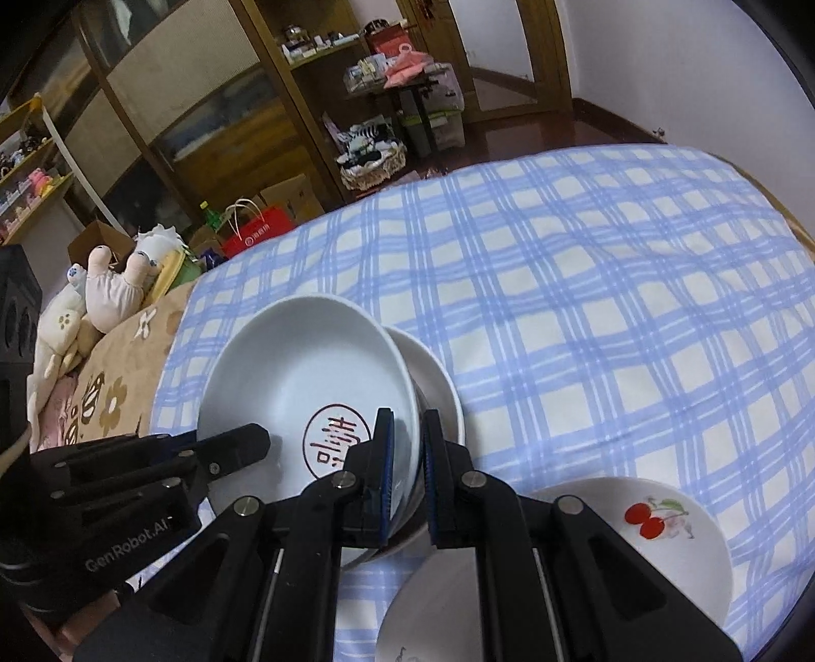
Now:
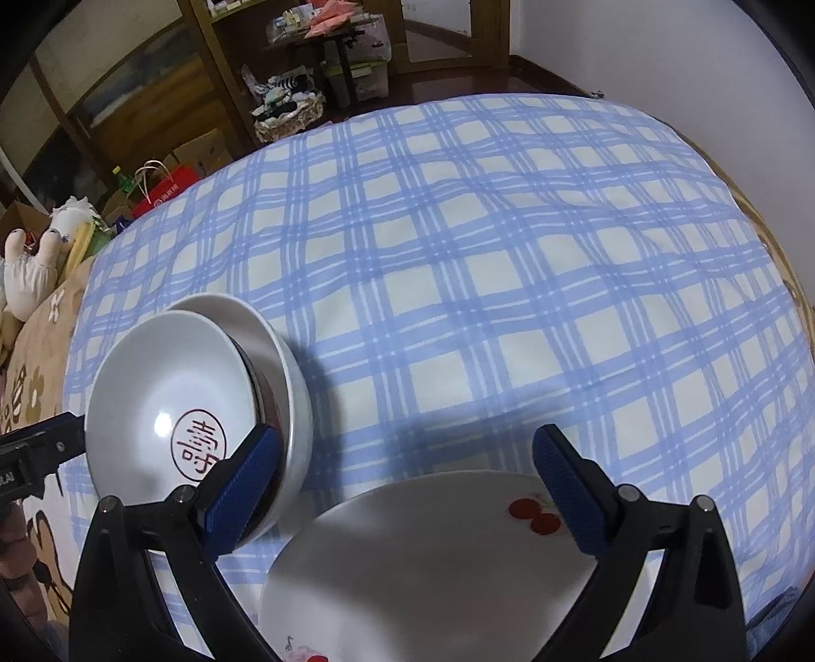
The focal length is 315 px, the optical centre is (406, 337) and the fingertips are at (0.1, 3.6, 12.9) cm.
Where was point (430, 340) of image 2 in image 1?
[557, 374]
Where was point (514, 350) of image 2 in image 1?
[625, 381]
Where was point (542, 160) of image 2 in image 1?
[630, 212]
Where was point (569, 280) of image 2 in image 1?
[664, 321]
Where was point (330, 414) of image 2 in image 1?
[469, 439]
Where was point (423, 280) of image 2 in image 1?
[549, 323]
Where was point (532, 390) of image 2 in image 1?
[640, 415]
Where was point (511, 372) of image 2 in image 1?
[623, 399]
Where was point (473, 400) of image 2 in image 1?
[593, 425]
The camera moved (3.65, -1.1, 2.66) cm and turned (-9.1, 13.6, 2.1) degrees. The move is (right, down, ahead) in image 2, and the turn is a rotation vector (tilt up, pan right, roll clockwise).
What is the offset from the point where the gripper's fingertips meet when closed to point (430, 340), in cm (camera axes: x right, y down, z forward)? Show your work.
In image 1: (557, 374)
Lens distortion: too large to triangulate
Estimated depth: about 17.0 cm
Right of the camera = (x - centre x) * depth / focal length = (430 - 406) * 17.0 / 315 = 1.3 cm
Down from the camera = (y - centre y) * depth / focal length = (340 - 337) * 17.0 / 315 = 0.2 cm
From the fingertips = (right, down, depth) - fingertips = (1.3, 0.2, 17.0) - (0.1, 3.6, 12.9) = (1.2, -3.4, 4.1) cm
Would the fingertips close on that exact spot? no
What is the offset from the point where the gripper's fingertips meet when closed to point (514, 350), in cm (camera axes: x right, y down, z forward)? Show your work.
In image 1: (625, 381)
Lens distortion: too large to triangulate
Estimated depth: about 16.1 cm
Right of the camera: about 5.8 cm
Down from the camera: about 0.7 cm
From the fingertips = (right, down, depth) - fingertips = (5.8, 0.7, 16.1) - (0.1, 3.6, 12.9) = (5.7, -2.9, 3.2) cm
Would the fingertips close on that exact spot? no
